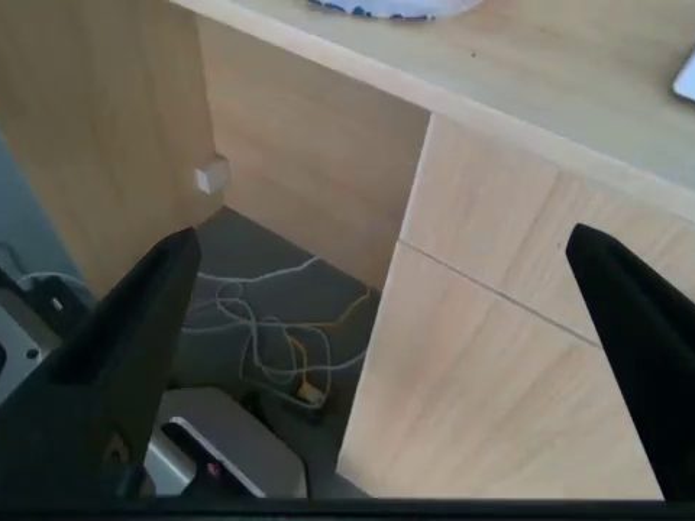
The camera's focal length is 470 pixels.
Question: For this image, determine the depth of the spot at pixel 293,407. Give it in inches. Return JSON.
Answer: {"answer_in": 43.7}

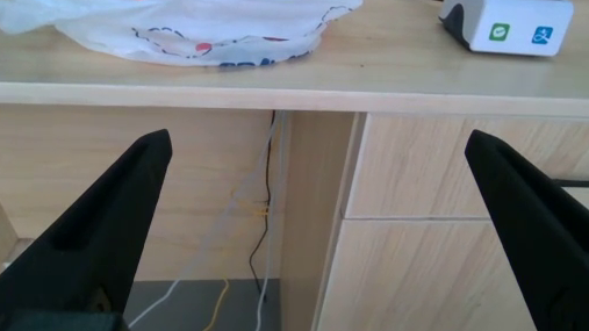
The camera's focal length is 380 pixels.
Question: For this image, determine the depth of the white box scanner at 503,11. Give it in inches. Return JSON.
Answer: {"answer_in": 14.7}

